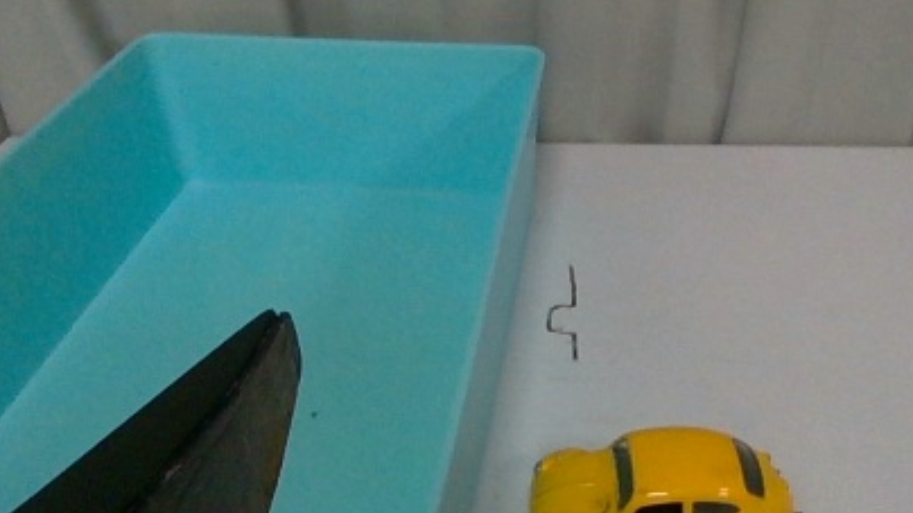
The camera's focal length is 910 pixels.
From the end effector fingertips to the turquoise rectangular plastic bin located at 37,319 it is 17 in.
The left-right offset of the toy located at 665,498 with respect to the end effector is 1 in to the right.
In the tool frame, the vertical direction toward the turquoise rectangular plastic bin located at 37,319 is down.
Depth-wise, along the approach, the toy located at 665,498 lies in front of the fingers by 6 in.
